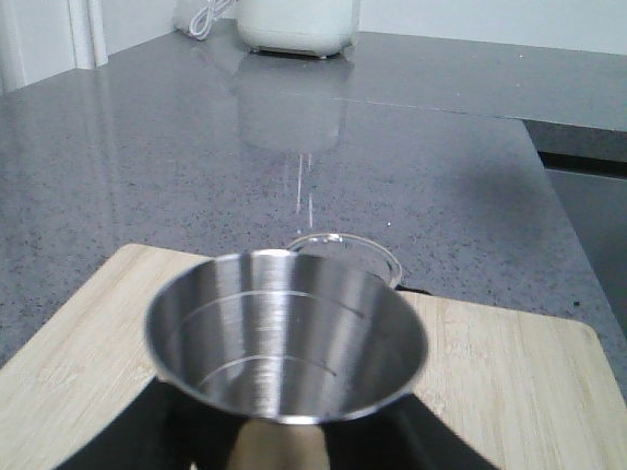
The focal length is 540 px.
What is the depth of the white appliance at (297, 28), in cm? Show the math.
True size ≈ 21.0 cm
Edge pixels: (238, 28), (357, 28)
Size in pixels = 357 - 238 = 119 px
Depth = focal length × true size / size in pixels = 540 × 21.0 / 119 = 95.3 cm
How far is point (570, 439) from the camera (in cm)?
22.7
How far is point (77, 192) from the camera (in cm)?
44.7
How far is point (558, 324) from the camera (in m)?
0.295
